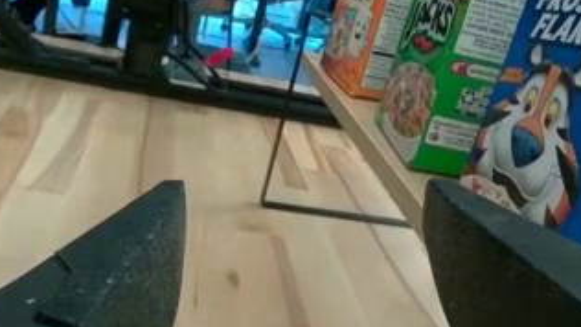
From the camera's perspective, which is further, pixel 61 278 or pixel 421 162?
pixel 421 162

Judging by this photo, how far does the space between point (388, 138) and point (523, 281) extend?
246 millimetres

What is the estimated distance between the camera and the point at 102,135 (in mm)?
554

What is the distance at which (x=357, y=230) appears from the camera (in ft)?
1.682

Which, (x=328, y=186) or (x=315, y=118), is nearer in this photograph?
(x=328, y=186)

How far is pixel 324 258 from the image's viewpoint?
1.510 ft

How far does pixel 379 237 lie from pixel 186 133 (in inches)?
8.82

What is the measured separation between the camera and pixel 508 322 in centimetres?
8.1

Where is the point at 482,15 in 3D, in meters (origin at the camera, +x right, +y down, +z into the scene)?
(0.088, -0.068, 0.272)

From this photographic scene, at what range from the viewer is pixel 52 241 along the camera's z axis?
393 millimetres

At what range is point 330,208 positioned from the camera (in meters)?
0.538

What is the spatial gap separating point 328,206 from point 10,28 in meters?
0.424

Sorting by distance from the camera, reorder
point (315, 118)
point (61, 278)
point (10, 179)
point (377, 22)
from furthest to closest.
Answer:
1. point (315, 118)
2. point (10, 179)
3. point (377, 22)
4. point (61, 278)

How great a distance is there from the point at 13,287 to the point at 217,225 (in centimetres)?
40.0

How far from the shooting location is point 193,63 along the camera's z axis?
756 millimetres

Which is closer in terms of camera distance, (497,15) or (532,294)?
(532,294)

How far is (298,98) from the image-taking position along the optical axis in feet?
2.494

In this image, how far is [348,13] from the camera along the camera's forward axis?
15.81 inches

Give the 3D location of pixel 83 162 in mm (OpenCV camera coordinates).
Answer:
(-174, -1, 498)

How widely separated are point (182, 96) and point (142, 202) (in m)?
0.618

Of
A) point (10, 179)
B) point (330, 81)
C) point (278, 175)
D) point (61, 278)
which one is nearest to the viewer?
point (61, 278)

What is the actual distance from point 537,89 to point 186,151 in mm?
396

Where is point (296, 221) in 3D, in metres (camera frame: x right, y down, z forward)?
(0.005, 0.047, 0.503)
